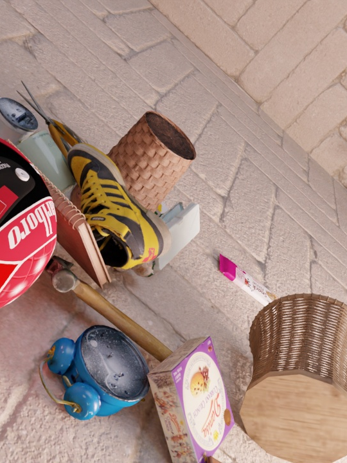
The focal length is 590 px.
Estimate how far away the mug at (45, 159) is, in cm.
102.3
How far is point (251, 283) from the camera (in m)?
1.340
